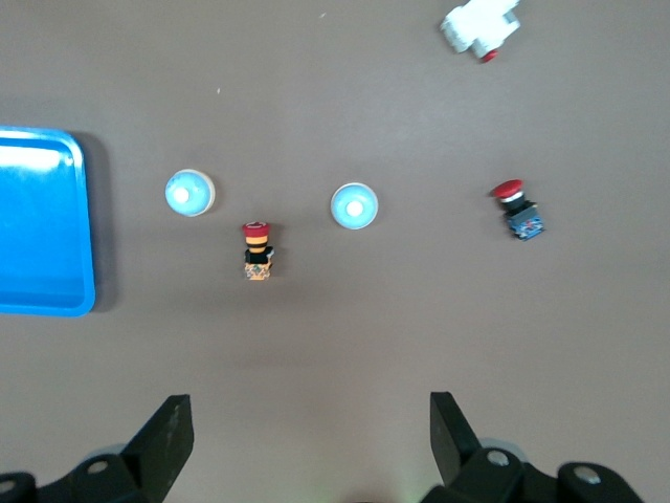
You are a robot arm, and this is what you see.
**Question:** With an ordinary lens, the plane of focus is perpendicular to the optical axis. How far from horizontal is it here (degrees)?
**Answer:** About 13 deg

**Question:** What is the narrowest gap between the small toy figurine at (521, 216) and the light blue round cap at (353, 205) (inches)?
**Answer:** About 6.1 inches

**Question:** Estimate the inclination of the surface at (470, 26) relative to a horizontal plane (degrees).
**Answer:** About 11 deg

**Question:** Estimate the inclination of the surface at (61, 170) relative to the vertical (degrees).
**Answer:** About 90 deg

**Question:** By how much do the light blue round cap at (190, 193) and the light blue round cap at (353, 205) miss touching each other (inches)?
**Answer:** About 6.3 inches

